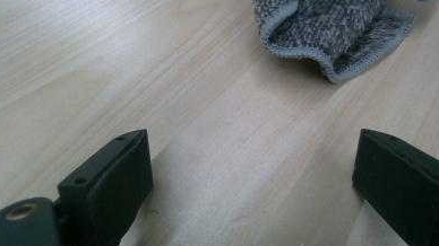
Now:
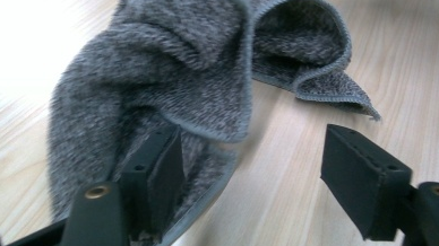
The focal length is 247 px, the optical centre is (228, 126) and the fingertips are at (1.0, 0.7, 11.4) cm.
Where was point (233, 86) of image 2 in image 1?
out of view
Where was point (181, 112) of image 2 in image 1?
out of view
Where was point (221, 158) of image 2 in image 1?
[395, 20]
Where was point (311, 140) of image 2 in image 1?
out of view
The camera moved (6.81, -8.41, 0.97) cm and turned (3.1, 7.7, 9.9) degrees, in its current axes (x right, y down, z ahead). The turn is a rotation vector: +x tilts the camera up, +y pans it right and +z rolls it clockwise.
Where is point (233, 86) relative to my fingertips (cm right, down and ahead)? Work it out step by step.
In image 1: out of view, so can't triangulate
Depth: about 13.4 cm
Right of the camera = (x - centre x) * depth / focal length = (233 - 228) * 13.4 / 247 = 0.3 cm
Down from the camera = (y - centre y) * depth / focal length = (86 - 126) * 13.4 / 247 = -2.2 cm
Offset = (right, down, depth) - fingertips = (0.3, -2.2, 13.4) - (1.0, 0.7, 11.4) = (-0.7, -2.9, 2.0) cm
Is that point where the fingertips would close? no
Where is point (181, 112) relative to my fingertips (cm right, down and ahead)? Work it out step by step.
In image 1: out of view, so can't triangulate
Depth: about 14.0 cm
Right of the camera = (x - centre x) * depth / focal length = (181 - 228) * 14.0 / 247 = -2.7 cm
Down from the camera = (y - centre y) * depth / focal length = (112 - 126) * 14.0 / 247 = -0.8 cm
Offset = (right, down, depth) - fingertips = (-2.7, -0.8, 14.0) - (1.0, 0.7, 11.4) = (-3.7, -1.5, 2.6) cm
Is that point where the fingertips would close? no
